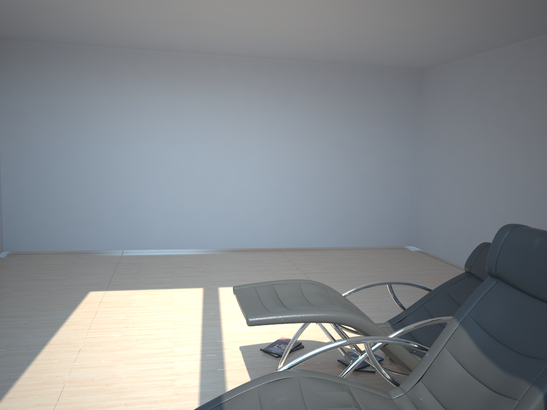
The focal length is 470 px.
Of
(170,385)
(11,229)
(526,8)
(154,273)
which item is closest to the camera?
(170,385)

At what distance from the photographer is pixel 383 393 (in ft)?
7.67

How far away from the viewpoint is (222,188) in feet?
23.7

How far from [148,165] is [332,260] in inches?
119

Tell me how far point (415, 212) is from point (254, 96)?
3294mm

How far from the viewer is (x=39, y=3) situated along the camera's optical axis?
463cm

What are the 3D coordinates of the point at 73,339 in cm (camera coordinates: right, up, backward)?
(-163, -110, -386)

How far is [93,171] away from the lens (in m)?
6.78

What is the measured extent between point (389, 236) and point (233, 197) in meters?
2.71

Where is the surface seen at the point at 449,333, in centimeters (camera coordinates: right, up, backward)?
(87, -64, -235)

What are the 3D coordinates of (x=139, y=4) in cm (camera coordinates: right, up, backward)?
(-129, 193, -457)

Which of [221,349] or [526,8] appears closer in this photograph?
[221,349]

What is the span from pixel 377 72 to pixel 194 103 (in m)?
2.94

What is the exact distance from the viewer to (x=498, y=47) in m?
5.90

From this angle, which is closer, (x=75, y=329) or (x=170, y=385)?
(x=170, y=385)

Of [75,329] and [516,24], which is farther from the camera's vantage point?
[516,24]

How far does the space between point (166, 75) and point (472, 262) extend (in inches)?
199

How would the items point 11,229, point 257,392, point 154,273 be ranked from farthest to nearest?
point 11,229, point 154,273, point 257,392

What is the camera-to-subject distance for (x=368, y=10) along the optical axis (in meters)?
4.54

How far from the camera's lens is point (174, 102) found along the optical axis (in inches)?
272

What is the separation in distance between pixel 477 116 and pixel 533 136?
1.09 m

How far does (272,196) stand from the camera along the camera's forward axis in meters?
7.39

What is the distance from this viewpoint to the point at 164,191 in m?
7.03
